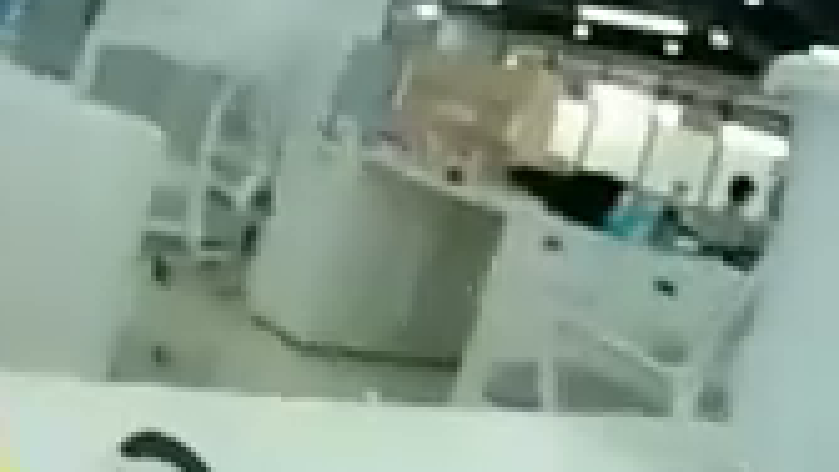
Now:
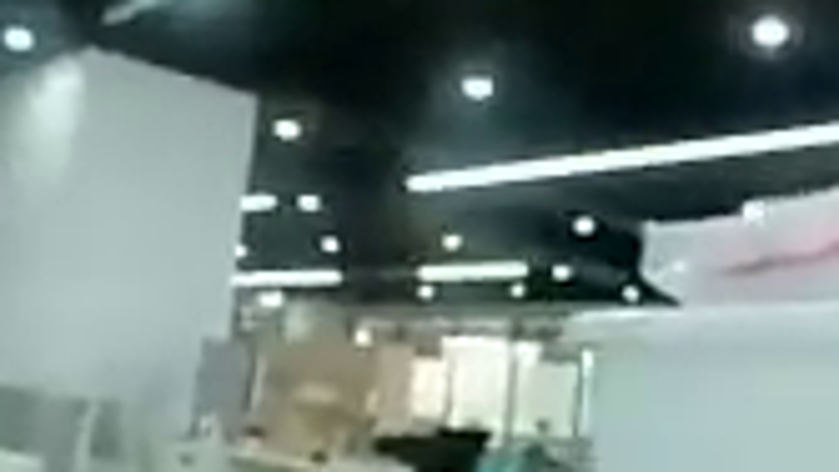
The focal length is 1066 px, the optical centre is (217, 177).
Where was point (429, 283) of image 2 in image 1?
[586, 23]
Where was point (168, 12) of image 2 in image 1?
out of view
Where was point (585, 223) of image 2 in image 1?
out of view
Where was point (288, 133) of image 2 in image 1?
out of view
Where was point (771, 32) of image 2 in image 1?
out of view
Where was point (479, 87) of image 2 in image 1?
out of view
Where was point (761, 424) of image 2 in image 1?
out of view
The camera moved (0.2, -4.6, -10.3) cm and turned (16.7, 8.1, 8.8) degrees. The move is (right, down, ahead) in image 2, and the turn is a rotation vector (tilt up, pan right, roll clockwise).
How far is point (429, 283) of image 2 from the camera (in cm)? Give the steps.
Same point in image 1: (586, 23)
Lens distortion: too large to triangulate
Estimated depth ~ 550.4 cm
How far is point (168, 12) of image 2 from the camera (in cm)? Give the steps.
Same point in image 1: out of view, so can't triangulate
Estimated depth ~ 514.7 cm
